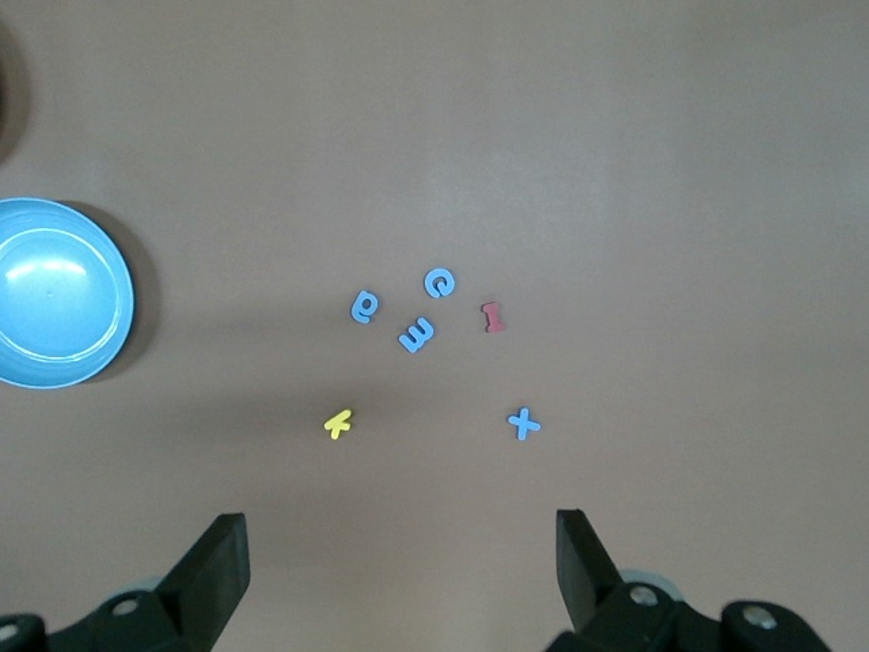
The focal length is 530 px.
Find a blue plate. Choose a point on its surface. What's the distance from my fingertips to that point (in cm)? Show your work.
Where the fingertips would meet: at (402, 519), depth ≈ 16.4 cm
Blue plate: at (64, 275), depth ≈ 55.2 cm
Forward = object depth − fingertip depth = 55.2 − 16.4 = 38.8 cm
Right of the fingertips ≈ -38.5 cm
Down from the fingertips ≈ -11.6 cm
Straight-line distance = √(forward² + right² + down²) = √(38.8² + (-38.5)² + (-11.6)²) = 55.9 cm
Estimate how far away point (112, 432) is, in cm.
58.6
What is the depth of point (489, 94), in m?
0.55
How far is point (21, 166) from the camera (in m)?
0.54
